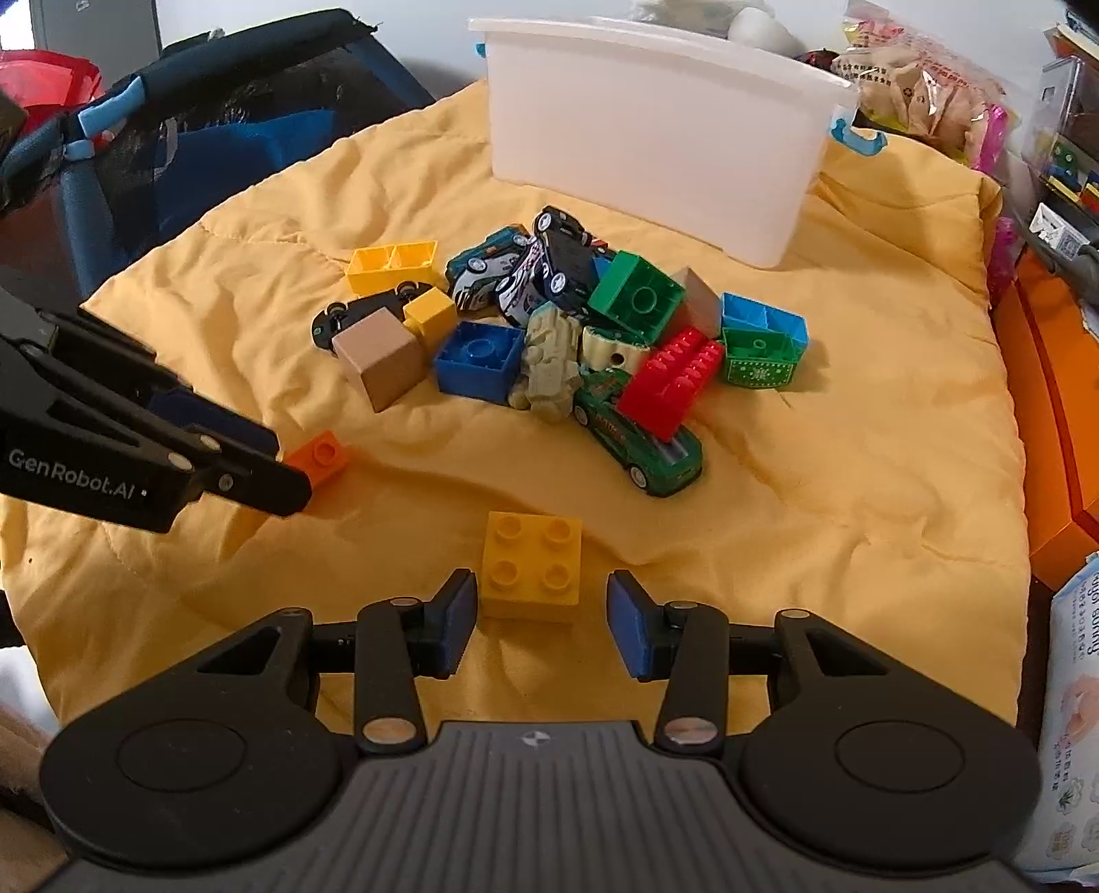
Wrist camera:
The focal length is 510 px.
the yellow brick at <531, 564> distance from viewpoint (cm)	16.1
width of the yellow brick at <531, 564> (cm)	3.1
